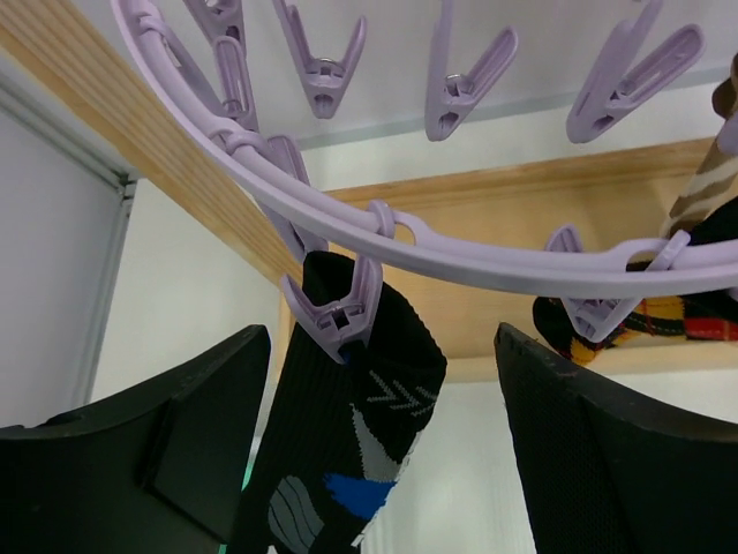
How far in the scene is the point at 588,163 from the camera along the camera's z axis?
0.50 m

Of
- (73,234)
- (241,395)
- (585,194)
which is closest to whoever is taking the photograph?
(241,395)

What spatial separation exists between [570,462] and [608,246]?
0.48m

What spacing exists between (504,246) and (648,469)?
1.607ft

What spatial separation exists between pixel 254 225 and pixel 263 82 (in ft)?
0.94

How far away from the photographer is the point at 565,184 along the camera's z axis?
0.53 meters

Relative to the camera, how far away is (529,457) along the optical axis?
113 mm

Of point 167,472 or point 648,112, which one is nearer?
point 167,472

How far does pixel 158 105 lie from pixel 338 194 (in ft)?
0.95

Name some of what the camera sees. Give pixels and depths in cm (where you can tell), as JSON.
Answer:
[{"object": "brown-striped sock", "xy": [703, 196]}, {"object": "peg", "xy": [334, 306], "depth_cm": 15.7}]

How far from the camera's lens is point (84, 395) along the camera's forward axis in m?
0.63

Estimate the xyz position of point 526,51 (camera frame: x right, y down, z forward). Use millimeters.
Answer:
(186, -277, 548)

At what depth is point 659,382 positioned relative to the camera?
1.457 ft

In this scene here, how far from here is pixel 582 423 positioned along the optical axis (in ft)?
0.27

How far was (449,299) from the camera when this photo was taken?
52.5 cm

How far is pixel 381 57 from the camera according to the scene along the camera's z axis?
0.56 m

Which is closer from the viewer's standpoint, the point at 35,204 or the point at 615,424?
the point at 615,424

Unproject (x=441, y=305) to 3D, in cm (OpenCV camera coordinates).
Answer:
(7.7, 3.2, 52.5)
